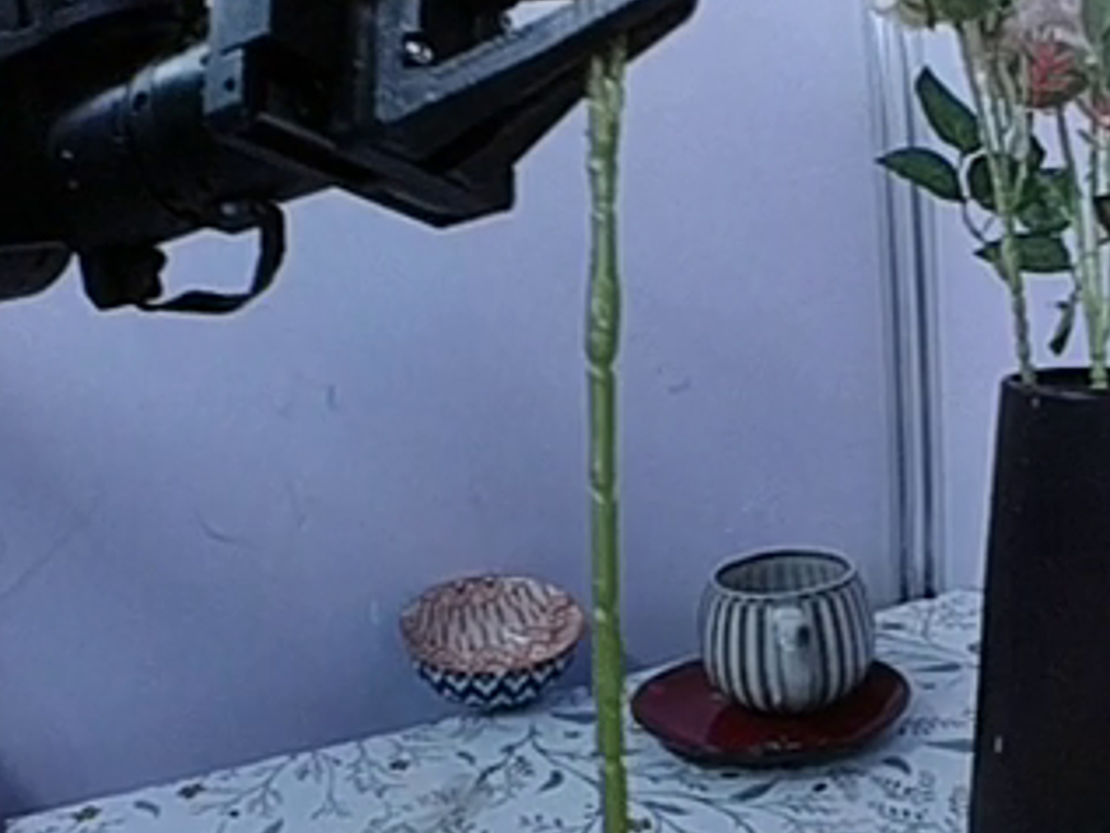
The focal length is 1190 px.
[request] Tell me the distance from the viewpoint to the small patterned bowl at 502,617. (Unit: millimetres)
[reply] 789 mm.
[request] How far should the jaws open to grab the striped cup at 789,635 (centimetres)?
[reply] 9.6 cm.
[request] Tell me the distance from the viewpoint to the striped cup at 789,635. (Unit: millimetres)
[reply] 622 mm.
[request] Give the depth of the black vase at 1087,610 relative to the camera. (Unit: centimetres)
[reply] 43.6 cm.
